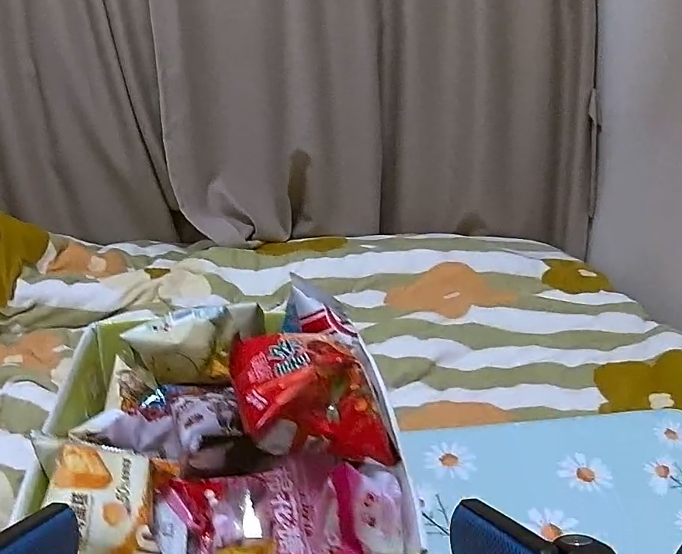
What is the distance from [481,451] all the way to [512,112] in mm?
1280

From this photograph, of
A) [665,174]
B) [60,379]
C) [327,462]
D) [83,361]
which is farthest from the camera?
[665,174]

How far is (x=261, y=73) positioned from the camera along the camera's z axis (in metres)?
1.42

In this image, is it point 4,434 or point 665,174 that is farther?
point 665,174

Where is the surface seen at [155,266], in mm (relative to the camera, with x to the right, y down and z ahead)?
(-464, -34, 1406)

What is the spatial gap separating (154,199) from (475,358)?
990 mm

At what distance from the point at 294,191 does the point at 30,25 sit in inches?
34.47

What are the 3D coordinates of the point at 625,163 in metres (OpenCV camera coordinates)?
(0.808, -0.346, 1.479)

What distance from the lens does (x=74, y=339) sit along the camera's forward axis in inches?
43.60

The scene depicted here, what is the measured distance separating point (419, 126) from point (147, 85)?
0.75 m

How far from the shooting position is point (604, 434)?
1.906 feet

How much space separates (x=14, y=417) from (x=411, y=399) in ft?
2.13

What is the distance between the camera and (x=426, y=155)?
5.391 ft

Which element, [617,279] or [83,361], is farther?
[617,279]

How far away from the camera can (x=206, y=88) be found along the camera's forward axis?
1411mm

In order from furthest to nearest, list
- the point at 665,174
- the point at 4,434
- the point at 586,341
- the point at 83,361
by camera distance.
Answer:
the point at 665,174 → the point at 586,341 → the point at 4,434 → the point at 83,361

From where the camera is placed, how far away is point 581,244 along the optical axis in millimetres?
1716

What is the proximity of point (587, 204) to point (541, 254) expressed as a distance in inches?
12.46

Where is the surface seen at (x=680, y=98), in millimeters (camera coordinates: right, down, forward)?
(841, -470, 1201)

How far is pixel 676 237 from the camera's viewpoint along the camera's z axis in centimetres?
128.1

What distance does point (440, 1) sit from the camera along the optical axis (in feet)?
4.80

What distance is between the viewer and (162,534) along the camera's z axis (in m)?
0.33

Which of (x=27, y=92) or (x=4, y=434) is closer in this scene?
(x=4, y=434)
